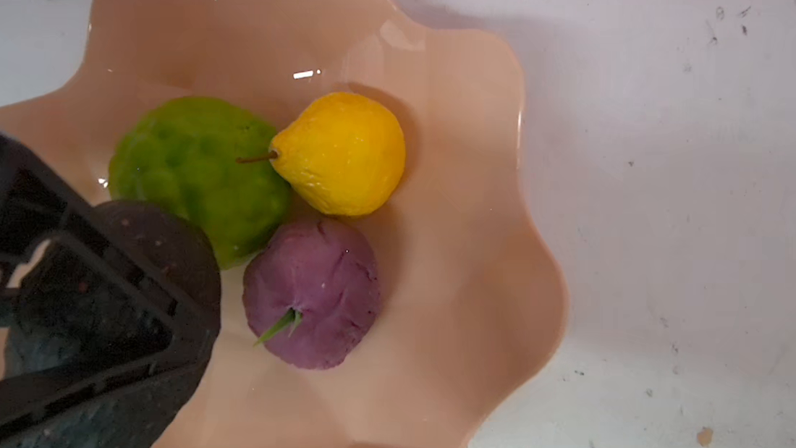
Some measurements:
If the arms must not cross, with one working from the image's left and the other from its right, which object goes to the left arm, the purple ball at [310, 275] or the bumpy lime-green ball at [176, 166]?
the bumpy lime-green ball
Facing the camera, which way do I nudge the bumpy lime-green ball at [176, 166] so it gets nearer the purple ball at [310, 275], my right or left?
left
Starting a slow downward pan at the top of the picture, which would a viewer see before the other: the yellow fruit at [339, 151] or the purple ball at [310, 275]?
the yellow fruit
